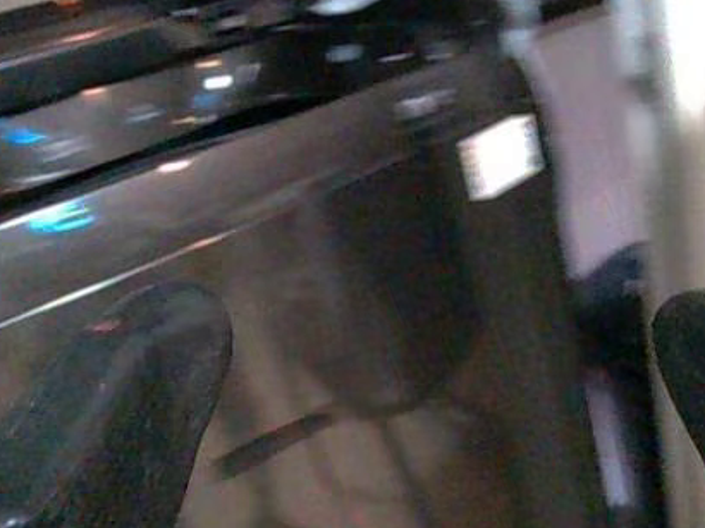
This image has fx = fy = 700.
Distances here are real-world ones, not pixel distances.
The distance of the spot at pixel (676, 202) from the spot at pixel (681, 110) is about 7.8 centimetres.
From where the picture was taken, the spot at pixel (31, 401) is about 7.1 centimetres away.
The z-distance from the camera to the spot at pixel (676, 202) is 54.6 centimetres.
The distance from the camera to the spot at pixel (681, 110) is 50.4 centimetres.
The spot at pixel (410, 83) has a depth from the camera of 47.5 centimetres.
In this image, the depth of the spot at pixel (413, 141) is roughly 47.4 centimetres.
